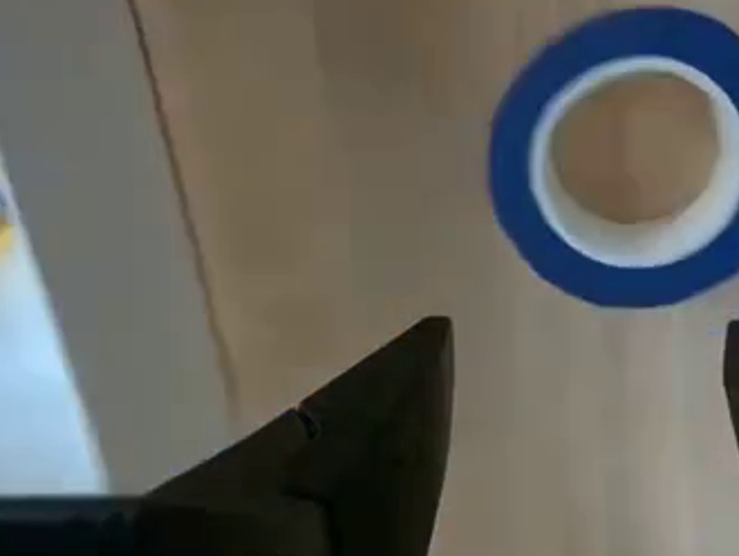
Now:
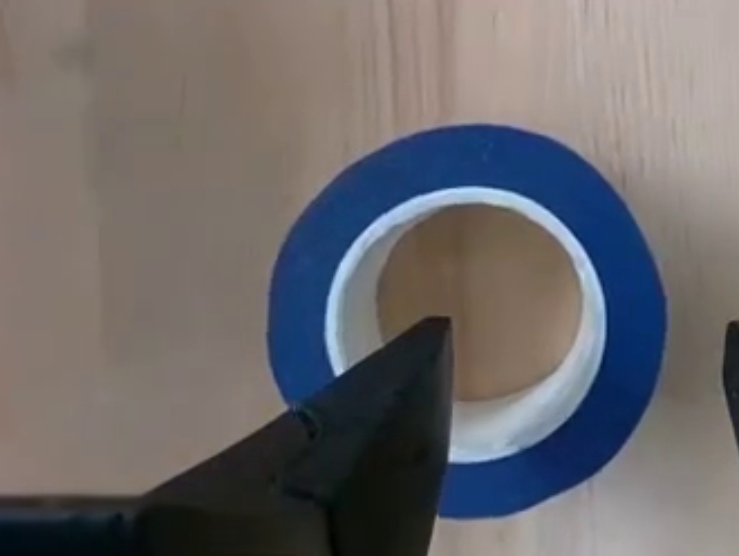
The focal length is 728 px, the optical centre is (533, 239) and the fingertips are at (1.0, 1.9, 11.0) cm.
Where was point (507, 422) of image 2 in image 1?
[666, 239]
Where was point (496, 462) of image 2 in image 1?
[659, 268]
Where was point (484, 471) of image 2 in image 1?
[650, 274]
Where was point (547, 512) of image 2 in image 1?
[693, 300]
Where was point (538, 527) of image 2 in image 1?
[686, 312]
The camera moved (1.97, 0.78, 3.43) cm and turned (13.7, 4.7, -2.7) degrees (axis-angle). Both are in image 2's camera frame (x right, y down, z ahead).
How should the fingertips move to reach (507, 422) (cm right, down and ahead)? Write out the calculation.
Match in image 1: (666, 239)
Lens distortion: small
With the camera's turn undone = (666, 239) rotated by (-13.7, -4.7, 2.7) degrees = (604, 421)
Parallax in x = 604 - 507 = 97 px
Pixels from centre = 604 - 533 = 71 px
Depth = (focal length × move right - pixels from centre × move ahead) / parallax = (728 × 1.97 - 71 × 3.43) / 97 = (1434.16 - 243.53) / 97 = 1190.63 / 97 = 12.3 cm
Right of the camera = (x - centre x) × depth / focal length = (507 - 533) × 12.3 / 728 = -0.4 cm
Down from the camera = (y - centre y) × depth / focal length = (422 - 239) × 12.3 / 728 = 3.1 cm
From the fingertips = (right, down, depth) - fingertips = (-0.4, 3.1, 12.3) - (1.0, 1.9, 11.0) = (-1.4, 1.2, 1.3) cm
Is that point where the fingertips would close? maybe
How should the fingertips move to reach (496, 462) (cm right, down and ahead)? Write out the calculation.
Match in image 1: (659, 268)
Lens distortion: small
With the camera's turn undone = (659, 268) rotated by (-13.7, -4.7, 2.7) degrees = (596, 451)
Parallax in x = 596 - 496 = 100 px
Pixels from centre = 596 - 533 = 63 px
Depth = (focal length × move right - pixels from centre × move ahead) / parallax = (728 × 1.97 - 63 × 3.43) / 100 = (1434.16 - 216.09) / 100 = 1218.07 / 100 = 12.2 cm
Right of the camera = (x - centre x) × depth / focal length = (496 - 533) × 12.2 / 728 = -0.6 cm
Down from the camera = (y - centre y) × depth / focal length = (462 - 239) × 12.2 / 728 = 3.7 cm
From the fingertips = (right, down, depth) - fingertips = (-0.6, 3.7, 12.2) - (1.0, 1.9, 11.0) = (-1.6, 1.8, 1.2) cm
Is that point where the fingertips would close? no
